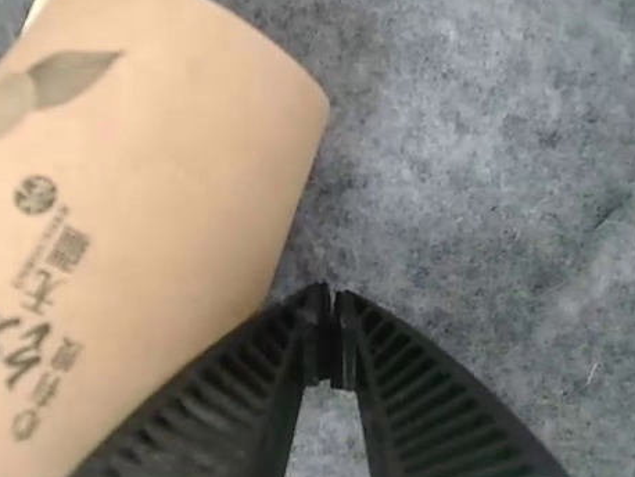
1. How big is the depth gap between the spot at (509, 359) and the spot at (78, 214)? Use a full sentence.
Seen from the camera, the spot at (509, 359) lies further off than the spot at (78, 214) by about 5.0 cm.
2. Depth reading at the spot at (433, 406)? Use a full sentence.
The spot at (433, 406) sits 9.7 cm from the camera.
3. The spot at (133, 273) from the spot at (53, 47), distance? Use a full sentence.
The segment joining the spot at (133, 273) and the spot at (53, 47) has a length of 3.9 cm.
4. what's the real distance the spot at (7, 21) to the spot at (78, 214)
Use a full sentence.
The spot at (7, 21) and the spot at (78, 214) are 7.6 cm apart.
5. How far back from the lens is the spot at (53, 47)? Use a full sentence.
The spot at (53, 47) appears at a camera distance of 10.5 cm.
